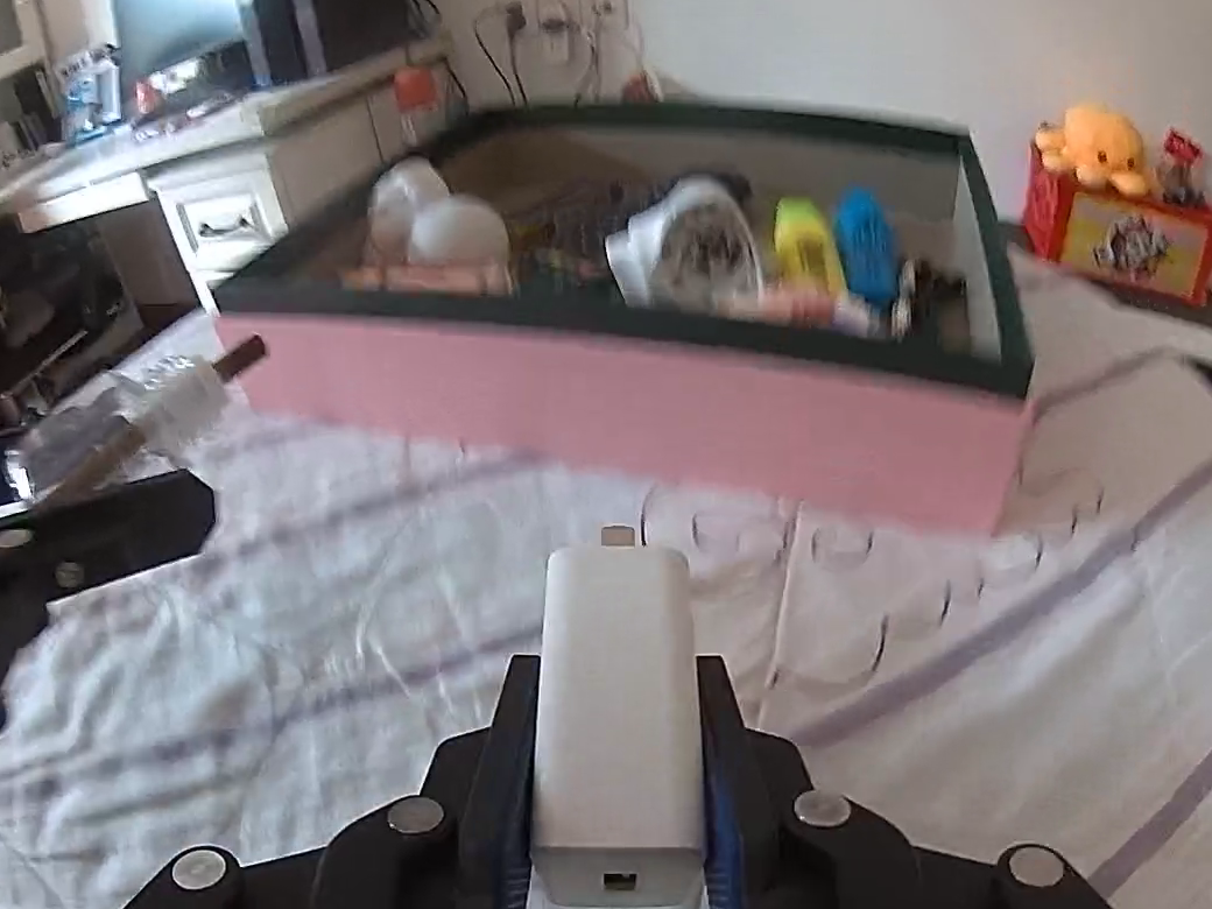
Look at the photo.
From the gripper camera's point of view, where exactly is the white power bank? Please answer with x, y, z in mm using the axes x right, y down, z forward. (1, 30, 95)
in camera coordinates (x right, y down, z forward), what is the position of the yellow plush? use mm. (733, -530, 795)
